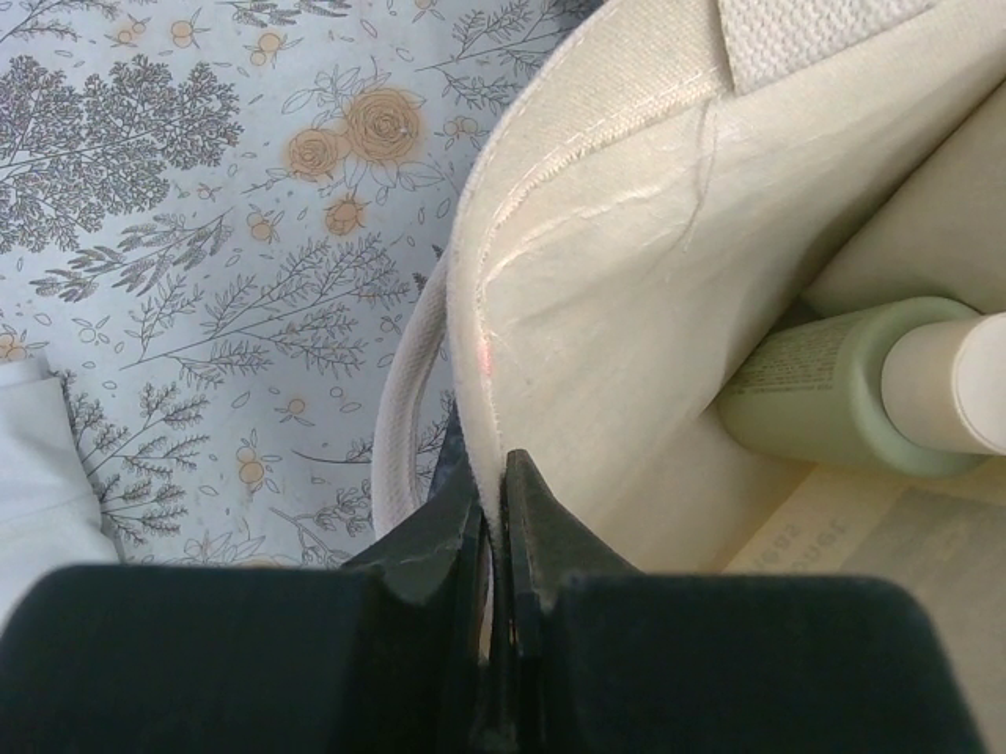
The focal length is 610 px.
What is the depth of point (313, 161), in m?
0.335
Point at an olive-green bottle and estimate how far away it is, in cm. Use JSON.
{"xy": [857, 385], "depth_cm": 22.6}
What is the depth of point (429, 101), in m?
0.342
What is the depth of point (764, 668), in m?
0.031
